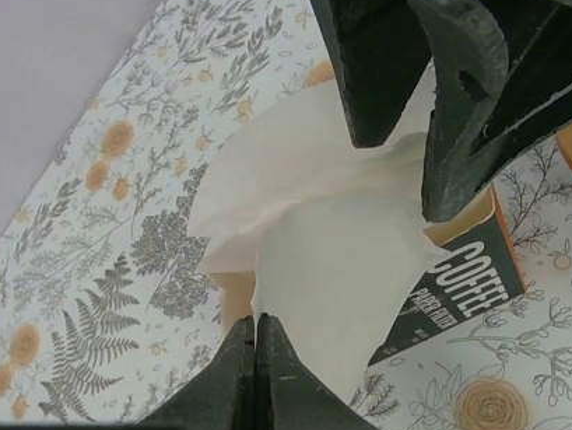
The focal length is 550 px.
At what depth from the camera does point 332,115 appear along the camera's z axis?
0.693ft

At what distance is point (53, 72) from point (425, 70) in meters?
0.447

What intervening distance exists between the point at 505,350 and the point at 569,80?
0.221 m

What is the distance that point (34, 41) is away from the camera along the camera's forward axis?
20.04 inches

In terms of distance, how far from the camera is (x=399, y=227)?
0.606 ft

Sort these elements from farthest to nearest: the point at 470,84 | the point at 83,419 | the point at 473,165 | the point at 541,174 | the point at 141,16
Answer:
1. the point at 141,16
2. the point at 83,419
3. the point at 541,174
4. the point at 473,165
5. the point at 470,84

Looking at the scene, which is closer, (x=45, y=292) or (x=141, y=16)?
(x=45, y=292)

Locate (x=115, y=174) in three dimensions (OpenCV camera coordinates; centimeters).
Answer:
(-16.2, -3.8, 51.9)

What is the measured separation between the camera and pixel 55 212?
54.1 cm

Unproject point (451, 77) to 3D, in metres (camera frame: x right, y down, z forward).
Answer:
(0.036, -0.030, 0.125)

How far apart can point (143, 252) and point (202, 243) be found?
2.44 inches

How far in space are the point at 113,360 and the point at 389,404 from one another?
0.236m

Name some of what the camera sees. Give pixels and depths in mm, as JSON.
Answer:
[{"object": "orange carton", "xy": [467, 292], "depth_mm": 290}, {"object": "coffee filter", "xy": [325, 251], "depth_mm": 172}]

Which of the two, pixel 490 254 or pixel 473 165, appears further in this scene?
pixel 490 254

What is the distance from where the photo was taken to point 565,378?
0.989 feet

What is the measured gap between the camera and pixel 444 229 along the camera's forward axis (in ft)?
0.746

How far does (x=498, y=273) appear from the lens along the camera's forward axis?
27.8 cm

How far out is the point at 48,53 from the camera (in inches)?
20.57
